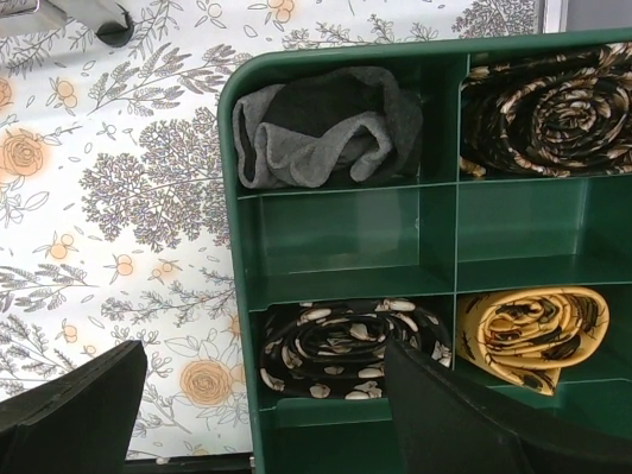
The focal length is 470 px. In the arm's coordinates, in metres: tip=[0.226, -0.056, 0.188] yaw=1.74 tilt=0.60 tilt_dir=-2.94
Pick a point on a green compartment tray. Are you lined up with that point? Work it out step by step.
Green compartment tray: at (437, 237)
Where the gripper would land if lowered vertically: (272, 249)
Offset right in the picture ≈ 0.099 m
Offset up in the picture ≈ 0.015 m
Picture right, in the arm's axes = (cos(yaw), sin(yaw)) = (cos(1.74), sin(1.74)) = (-0.168, 0.986)
Picture up, in the arm's axes = (-sin(yaw), cos(yaw)) = (-0.986, -0.168)
Move = offset right × picture right + offset up × picture up = 0.099 × (-0.168, 0.986) + 0.015 × (-0.986, -0.168) = (-0.031, 0.095) m
New position = tip + move = (0.226, -0.056) + (-0.031, 0.095) = (0.195, 0.039) m
Distance to move = √((-0.031)² + 0.095²) = 0.100 m
Lined up (within 0.02 m)? 0.100 ≥ 0.02, so no
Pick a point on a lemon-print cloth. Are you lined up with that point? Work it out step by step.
Lemon-print cloth: at (522, 335)
Where the gripper would land if lowered vertically: (272, 249)
Offset right in the picture ≈ 0.154 m
Offset up in the picture ≈ -0.045 m
Picture right, in the arm's axes = (cos(yaw), sin(yaw)) = (cos(1.74), sin(1.74)) = (-0.168, 0.986)
Picture up, in the arm's axes = (-sin(yaw), cos(yaw)) = (-0.986, -0.168)
Move = offset right × picture right + offset up × picture up = 0.154 × (-0.168, 0.986) + (-0.045) × (-0.986, -0.168) = (0.018, 0.159) m
New position = tip + move = (0.226, -0.056) + (0.018, 0.159) = (0.244, 0.103) m
Distance to move = √(0.018² + 0.159²) = 0.160 m
Lined up (within 0.02 m)? 0.160 ≥ 0.02, so no
